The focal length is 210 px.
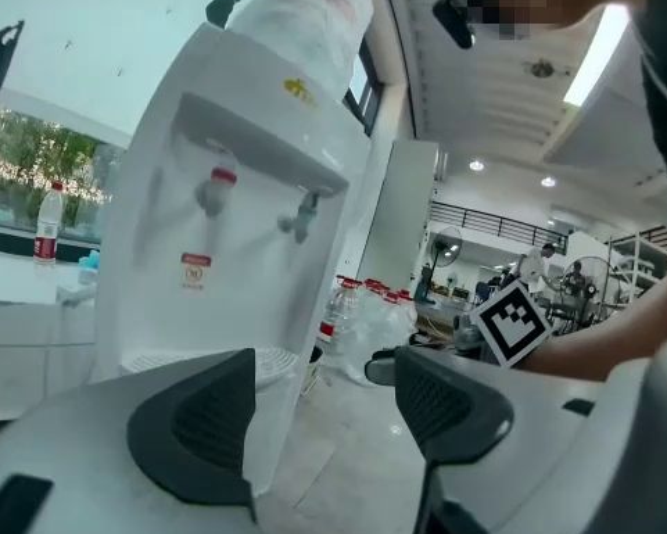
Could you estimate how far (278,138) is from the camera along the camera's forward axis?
20.7 cm

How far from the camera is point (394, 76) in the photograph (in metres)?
1.647

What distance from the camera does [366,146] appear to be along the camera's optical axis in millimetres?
308

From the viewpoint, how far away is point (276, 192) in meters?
0.262

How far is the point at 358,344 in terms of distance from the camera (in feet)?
3.522

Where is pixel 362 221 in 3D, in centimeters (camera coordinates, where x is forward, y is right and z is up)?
(180.0, 25.8, 40.1)

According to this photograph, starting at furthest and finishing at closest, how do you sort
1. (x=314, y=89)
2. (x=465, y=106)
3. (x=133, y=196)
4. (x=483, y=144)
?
(x=483, y=144) → (x=465, y=106) → (x=314, y=89) → (x=133, y=196)

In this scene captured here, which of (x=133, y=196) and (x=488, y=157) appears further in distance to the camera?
(x=488, y=157)

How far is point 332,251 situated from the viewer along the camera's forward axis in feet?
1.044

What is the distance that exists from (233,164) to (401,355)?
24.9 centimetres

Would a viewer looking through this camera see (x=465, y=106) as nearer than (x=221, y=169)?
No

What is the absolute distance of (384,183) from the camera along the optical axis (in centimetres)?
175.8

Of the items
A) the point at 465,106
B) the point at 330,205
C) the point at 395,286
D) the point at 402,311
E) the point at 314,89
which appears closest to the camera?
the point at 314,89

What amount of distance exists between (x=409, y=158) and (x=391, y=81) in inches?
39.62

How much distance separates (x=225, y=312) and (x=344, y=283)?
3.088 ft

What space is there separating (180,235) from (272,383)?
0.810ft

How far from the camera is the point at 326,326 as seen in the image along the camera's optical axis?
1125 mm

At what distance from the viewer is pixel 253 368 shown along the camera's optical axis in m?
0.086

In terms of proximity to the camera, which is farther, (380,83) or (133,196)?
(380,83)

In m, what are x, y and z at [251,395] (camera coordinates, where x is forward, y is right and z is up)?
(0.084, -0.037, -0.059)

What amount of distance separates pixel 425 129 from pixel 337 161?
339.6 centimetres

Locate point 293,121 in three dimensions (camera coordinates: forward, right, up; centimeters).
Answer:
(21.2, -4.7, 17.2)

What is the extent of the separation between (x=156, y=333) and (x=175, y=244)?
105 mm
